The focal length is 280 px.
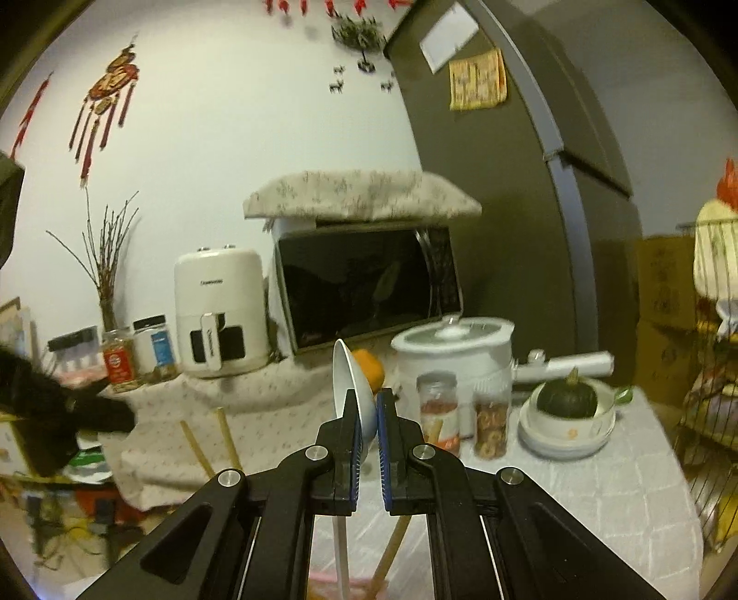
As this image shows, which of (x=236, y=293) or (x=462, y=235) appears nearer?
(x=236, y=293)

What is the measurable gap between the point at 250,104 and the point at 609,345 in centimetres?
144.5

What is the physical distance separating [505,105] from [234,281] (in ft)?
2.880

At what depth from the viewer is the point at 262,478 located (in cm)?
6.9

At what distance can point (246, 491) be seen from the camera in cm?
6.3

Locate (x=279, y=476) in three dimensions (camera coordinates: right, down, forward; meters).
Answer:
(-0.024, 0.040, 0.065)

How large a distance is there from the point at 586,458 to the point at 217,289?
761 millimetres

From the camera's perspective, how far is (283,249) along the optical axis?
553mm

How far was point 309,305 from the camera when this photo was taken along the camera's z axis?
58.4cm

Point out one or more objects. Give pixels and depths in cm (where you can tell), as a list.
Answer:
- white bowl [364, 397]: 12.0 cm
- white handle [341, 559]
- wooden handle [392, 549]
- orange fruit [369, 367]

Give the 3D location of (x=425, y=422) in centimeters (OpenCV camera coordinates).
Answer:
(7.7, 13.9, 38.4)

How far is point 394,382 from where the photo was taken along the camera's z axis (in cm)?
70.2

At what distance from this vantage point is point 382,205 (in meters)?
0.625

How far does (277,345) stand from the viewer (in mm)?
688

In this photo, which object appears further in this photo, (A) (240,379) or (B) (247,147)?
(B) (247,147)

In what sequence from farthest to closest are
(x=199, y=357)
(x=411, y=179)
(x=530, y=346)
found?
(x=530, y=346)
(x=411, y=179)
(x=199, y=357)

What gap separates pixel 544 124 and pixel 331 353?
804 mm

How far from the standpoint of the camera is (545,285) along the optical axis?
65.5cm
